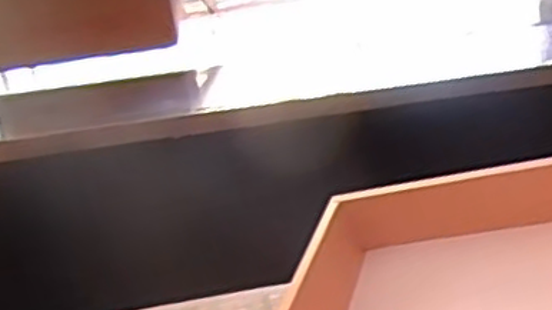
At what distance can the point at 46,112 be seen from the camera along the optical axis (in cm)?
128.1

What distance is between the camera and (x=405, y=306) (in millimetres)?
636

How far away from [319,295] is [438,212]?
5.44 inches

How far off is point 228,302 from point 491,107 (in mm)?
617

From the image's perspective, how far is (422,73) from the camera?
2431 mm

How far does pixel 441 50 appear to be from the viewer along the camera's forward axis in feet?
8.079

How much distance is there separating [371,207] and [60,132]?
64.9 cm

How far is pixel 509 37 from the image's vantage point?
2495 mm

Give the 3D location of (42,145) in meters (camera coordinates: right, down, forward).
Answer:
(-0.342, -0.015, 1.248)

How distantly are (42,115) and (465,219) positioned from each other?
773 mm

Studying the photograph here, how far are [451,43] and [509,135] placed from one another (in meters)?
1.253

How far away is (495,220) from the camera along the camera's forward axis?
2.331 ft

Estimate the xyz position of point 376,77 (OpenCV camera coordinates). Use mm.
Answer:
(302, -231, 2400)

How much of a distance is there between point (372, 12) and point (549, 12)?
0.520 metres

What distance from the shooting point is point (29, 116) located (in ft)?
4.225

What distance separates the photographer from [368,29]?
2.379 meters

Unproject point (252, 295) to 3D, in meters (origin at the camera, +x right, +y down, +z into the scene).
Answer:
(-0.024, 0.146, 0.850)

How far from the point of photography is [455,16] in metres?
2.459
